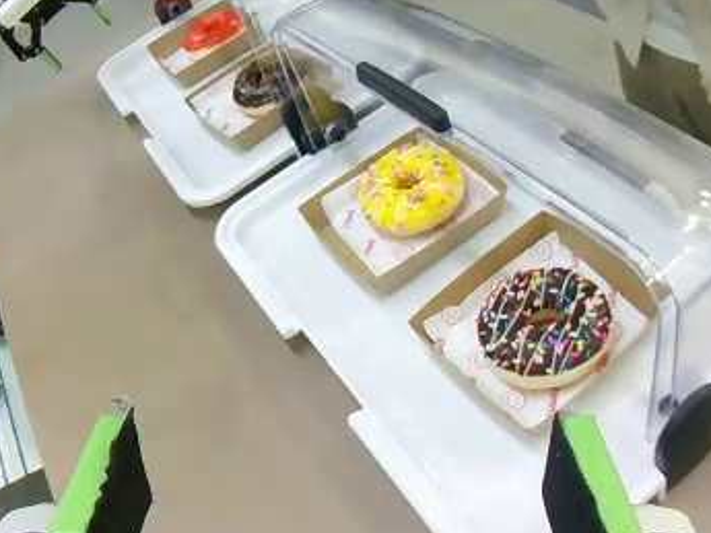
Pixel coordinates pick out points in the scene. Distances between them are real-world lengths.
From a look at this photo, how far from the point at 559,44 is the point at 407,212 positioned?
178.5cm

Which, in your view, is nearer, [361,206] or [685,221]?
[685,221]

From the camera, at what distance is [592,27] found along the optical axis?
2197mm

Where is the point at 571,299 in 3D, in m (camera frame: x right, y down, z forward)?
(0.150, 0.024, 0.505)

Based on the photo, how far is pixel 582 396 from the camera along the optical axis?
48.2cm

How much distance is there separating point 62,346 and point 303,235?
0.878 ft

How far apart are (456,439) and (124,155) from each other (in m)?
0.589

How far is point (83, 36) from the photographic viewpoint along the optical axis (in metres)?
3.284

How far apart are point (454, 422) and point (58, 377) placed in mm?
388

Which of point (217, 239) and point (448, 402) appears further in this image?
point (217, 239)

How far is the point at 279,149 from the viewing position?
0.748 metres

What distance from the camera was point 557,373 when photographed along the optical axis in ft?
1.573

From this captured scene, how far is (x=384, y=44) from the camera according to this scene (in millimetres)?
505

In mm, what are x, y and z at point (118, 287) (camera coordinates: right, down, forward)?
(-239, 22, 731)

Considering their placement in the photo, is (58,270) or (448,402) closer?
(448,402)

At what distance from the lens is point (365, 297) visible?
610 mm

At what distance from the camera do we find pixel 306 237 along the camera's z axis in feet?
2.210

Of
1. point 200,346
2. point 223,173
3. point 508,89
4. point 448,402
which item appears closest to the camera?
point 508,89

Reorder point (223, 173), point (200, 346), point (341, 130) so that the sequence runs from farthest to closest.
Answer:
point (223, 173)
point (341, 130)
point (200, 346)

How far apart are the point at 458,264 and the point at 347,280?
0.095 m

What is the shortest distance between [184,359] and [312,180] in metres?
0.208

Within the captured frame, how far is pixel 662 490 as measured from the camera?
415 mm

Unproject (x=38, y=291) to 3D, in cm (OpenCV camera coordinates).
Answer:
(-34.8, 3.0, 77.2)
